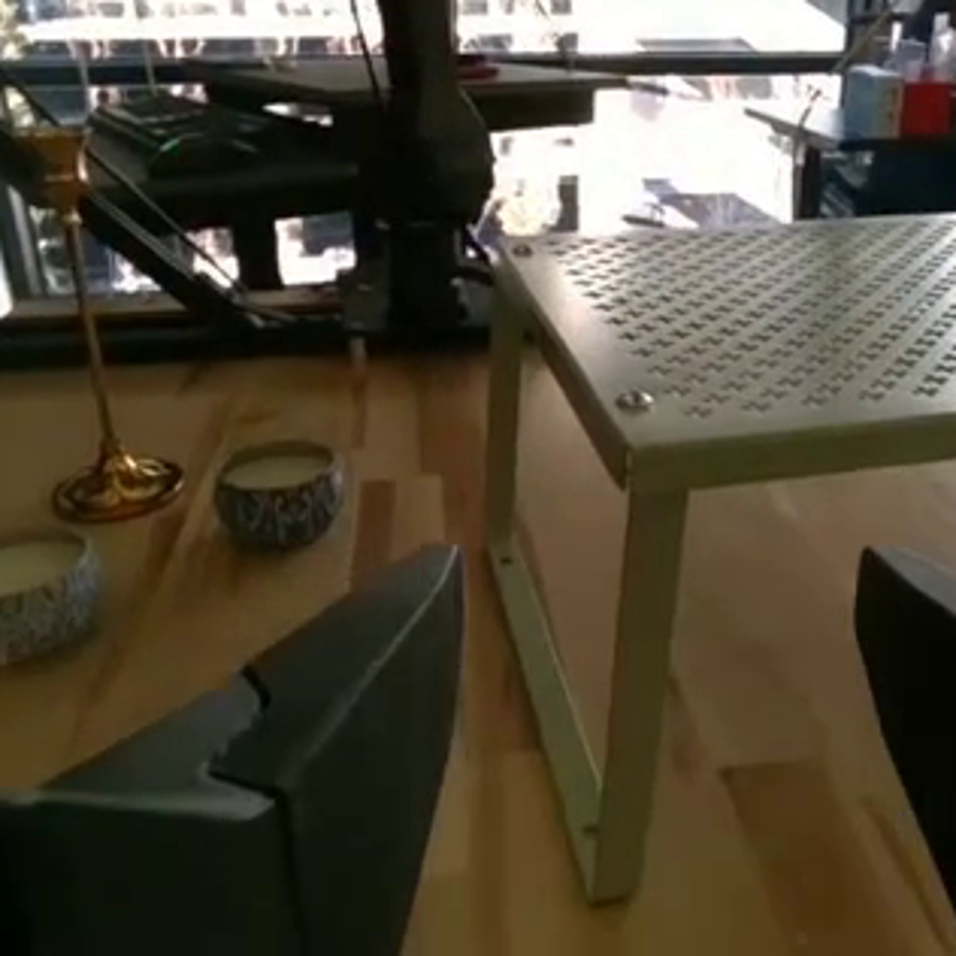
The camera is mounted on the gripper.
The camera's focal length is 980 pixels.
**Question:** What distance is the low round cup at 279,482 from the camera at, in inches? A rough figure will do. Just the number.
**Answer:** 19

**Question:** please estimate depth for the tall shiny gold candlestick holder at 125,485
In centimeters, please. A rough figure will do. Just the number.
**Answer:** 52

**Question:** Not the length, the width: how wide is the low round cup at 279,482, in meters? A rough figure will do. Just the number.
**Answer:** 0.06

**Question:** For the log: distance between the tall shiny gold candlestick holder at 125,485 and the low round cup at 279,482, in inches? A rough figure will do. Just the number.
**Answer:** 4

